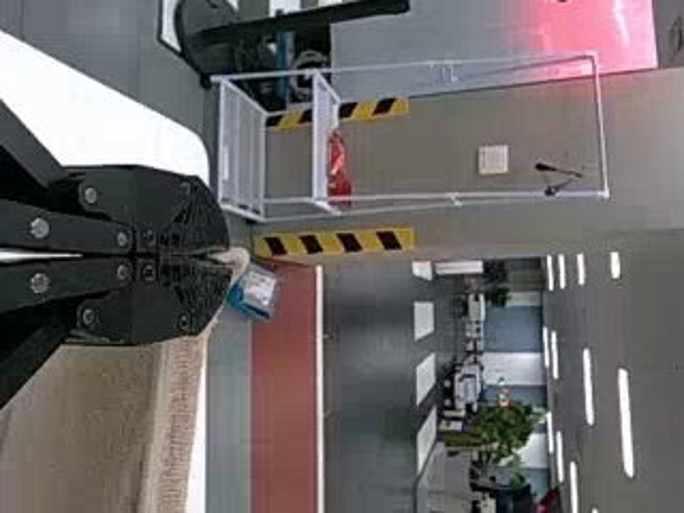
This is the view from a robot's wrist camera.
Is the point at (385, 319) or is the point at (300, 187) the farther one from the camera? point at (385, 319)
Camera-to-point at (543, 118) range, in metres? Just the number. 1.93
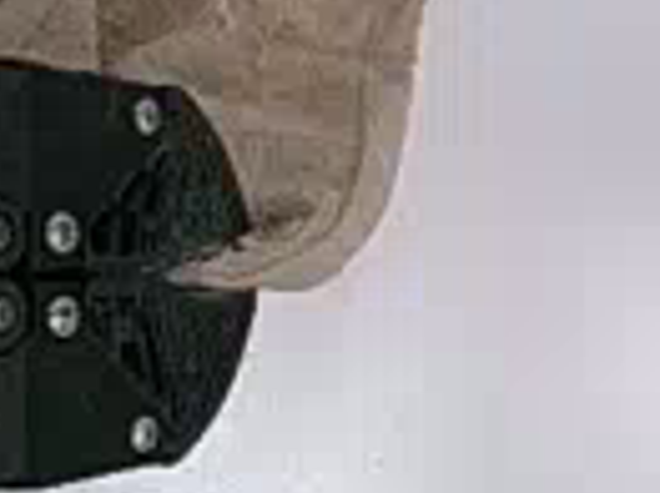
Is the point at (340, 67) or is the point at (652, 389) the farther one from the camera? point at (652, 389)
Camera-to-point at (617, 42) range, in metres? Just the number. 0.46
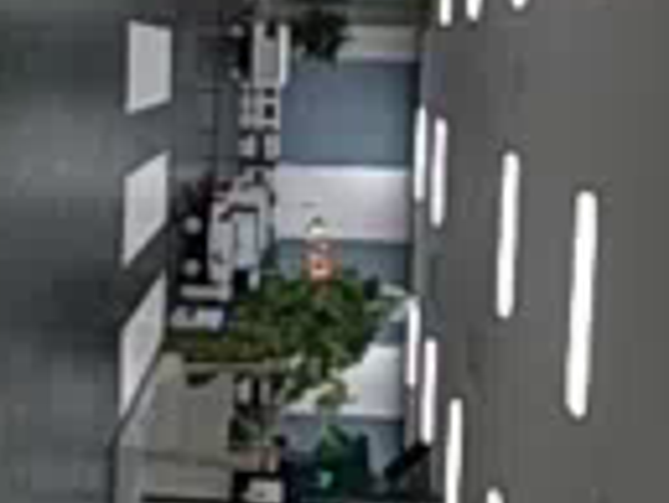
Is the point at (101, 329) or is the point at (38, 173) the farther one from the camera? point at (101, 329)
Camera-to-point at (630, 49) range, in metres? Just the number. 5.85
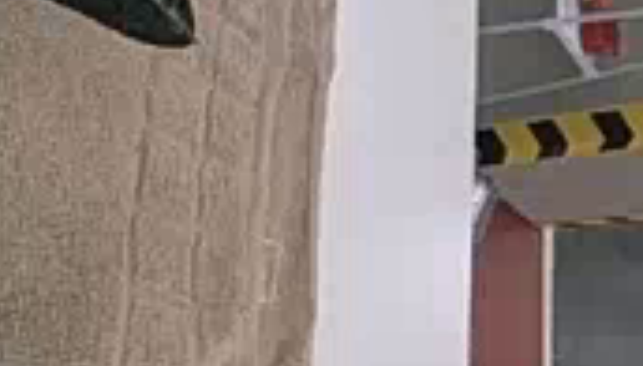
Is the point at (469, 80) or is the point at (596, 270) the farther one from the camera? point at (596, 270)
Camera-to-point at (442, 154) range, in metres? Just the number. 0.53
